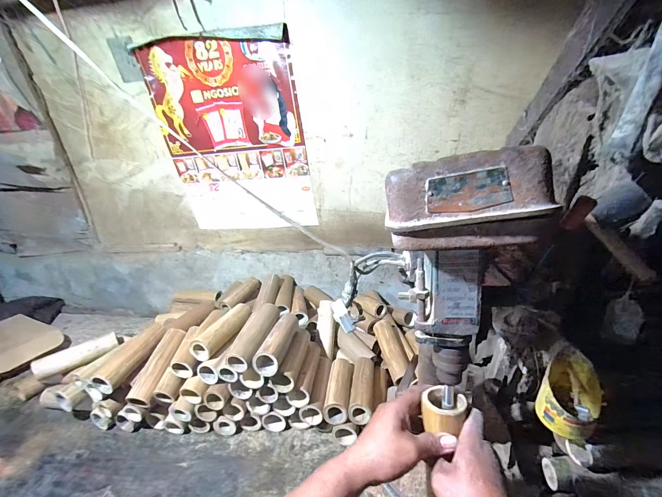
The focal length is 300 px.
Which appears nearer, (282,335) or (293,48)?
(282,335)

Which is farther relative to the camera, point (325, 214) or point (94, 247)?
point (94, 247)

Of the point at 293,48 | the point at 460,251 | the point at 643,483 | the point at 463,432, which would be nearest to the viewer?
the point at 460,251

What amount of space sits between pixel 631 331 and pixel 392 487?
59.7cm

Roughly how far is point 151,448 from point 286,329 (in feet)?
1.332

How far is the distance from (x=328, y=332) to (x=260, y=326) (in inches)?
10.12

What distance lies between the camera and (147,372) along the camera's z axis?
2.341 ft

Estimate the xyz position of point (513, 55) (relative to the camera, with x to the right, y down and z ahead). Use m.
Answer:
(0.442, -0.467, 0.724)

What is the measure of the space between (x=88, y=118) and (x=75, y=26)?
0.950 feet

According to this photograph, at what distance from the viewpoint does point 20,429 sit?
2.514 feet

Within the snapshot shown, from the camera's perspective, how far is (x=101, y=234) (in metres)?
1.290

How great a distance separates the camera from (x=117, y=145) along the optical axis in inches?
41.94

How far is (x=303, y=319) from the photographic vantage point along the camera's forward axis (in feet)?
3.179

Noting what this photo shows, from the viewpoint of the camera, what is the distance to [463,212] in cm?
27.0

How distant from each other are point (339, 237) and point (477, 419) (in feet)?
2.517

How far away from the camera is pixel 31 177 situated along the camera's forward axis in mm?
1106

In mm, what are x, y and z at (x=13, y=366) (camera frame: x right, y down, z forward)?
(-967, 360, 910)

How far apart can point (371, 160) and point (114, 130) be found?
2.950ft

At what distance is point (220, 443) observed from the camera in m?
0.690

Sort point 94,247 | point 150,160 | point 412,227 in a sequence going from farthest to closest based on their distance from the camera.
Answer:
point 94,247
point 150,160
point 412,227

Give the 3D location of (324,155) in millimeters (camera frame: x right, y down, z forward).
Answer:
(-20, -284, 912)

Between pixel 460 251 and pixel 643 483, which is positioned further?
pixel 643 483

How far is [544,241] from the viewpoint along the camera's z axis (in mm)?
722
